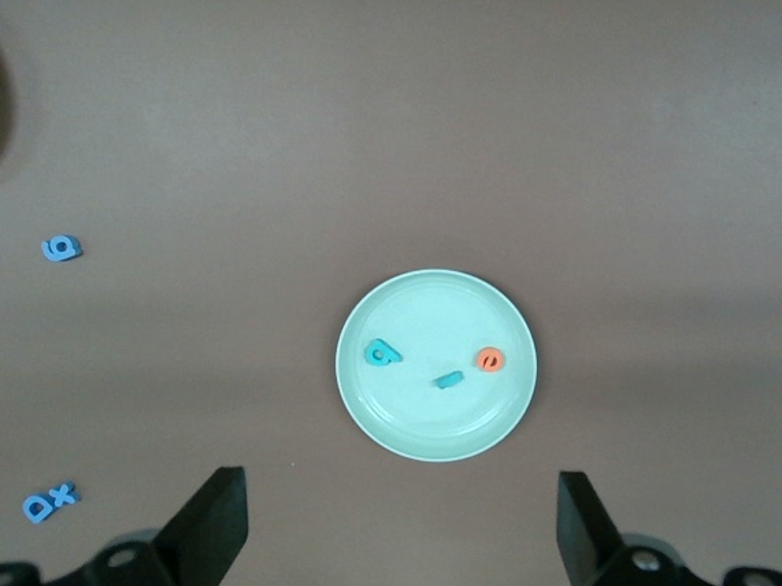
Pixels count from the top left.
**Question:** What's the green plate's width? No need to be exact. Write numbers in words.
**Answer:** Twenty centimetres.

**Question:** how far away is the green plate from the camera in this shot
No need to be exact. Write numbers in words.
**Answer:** Fifty-five centimetres.

